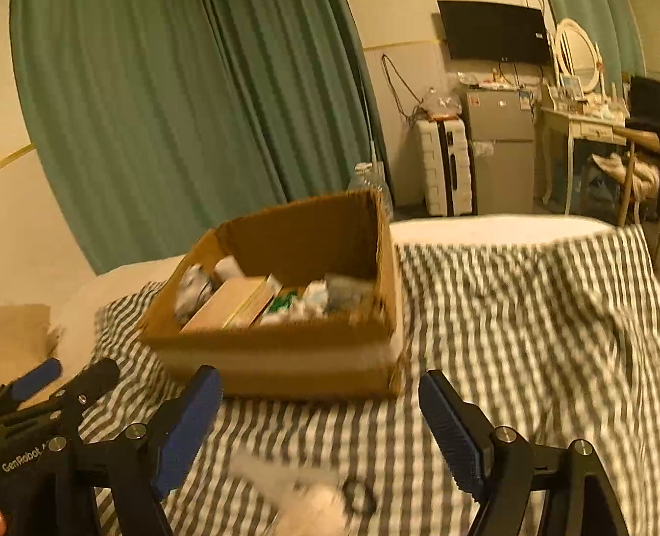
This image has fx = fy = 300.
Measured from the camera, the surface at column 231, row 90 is 1.82 m away.
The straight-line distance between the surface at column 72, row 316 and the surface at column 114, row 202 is 0.51 m.
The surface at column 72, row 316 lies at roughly 0.67 m from the camera.
